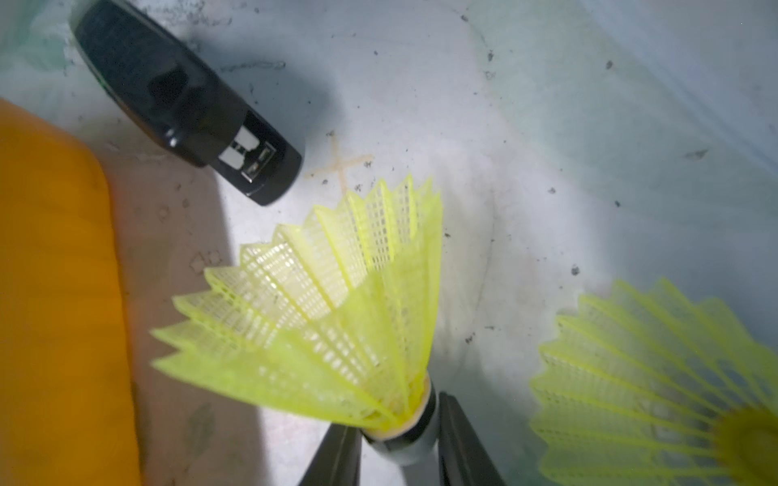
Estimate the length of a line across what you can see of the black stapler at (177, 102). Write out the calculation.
True size ≈ 2.9 cm
Edge pixels: (147, 135), (210, 68)
Size in pixels = sqrt((210 - 147)^2 + (135 - 68)^2) = 92 px
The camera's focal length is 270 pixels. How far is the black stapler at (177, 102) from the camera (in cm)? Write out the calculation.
Distance from the camera = focal length * true size / size in pixels = 270 * 2.9 / 92 = 8.5 cm
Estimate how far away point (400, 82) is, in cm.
12.4
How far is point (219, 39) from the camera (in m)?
0.139
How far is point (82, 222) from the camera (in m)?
0.116
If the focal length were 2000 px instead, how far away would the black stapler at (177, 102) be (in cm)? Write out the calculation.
Distance from the camera = focal length * true size / size in pixels = 2000 * 2.9 / 92 = 63.0 cm
